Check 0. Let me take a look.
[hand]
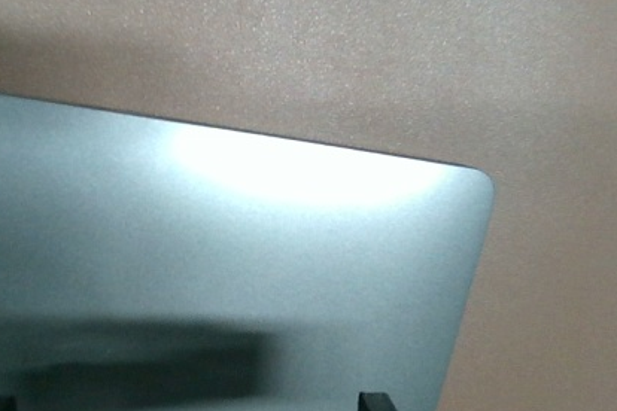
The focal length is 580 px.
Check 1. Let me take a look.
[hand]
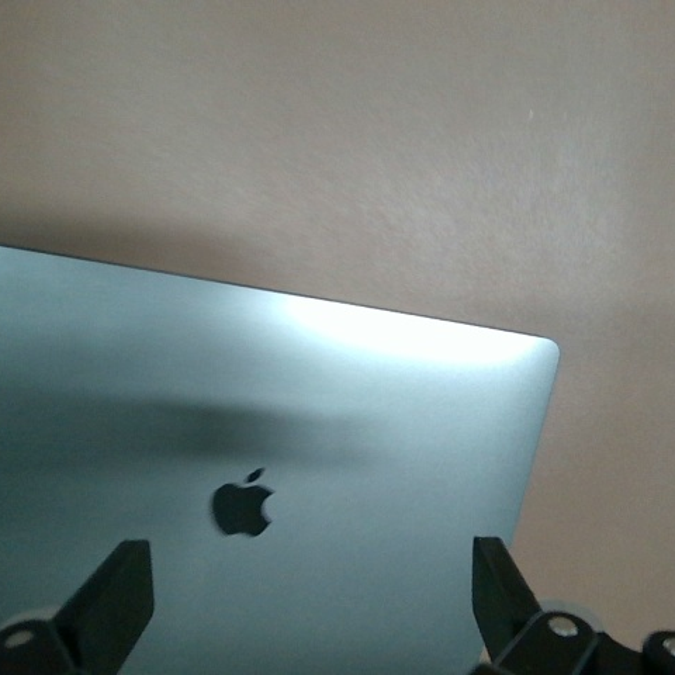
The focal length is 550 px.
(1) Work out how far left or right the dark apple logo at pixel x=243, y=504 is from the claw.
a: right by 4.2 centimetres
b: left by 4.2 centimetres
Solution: b: left by 4.2 centimetres
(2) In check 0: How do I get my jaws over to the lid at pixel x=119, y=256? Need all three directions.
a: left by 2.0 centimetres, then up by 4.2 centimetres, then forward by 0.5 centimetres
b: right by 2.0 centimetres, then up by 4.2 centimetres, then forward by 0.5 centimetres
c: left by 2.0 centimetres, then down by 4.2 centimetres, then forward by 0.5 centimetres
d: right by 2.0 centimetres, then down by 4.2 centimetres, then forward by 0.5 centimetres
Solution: a: left by 2.0 centimetres, then up by 4.2 centimetres, then forward by 0.5 centimetres
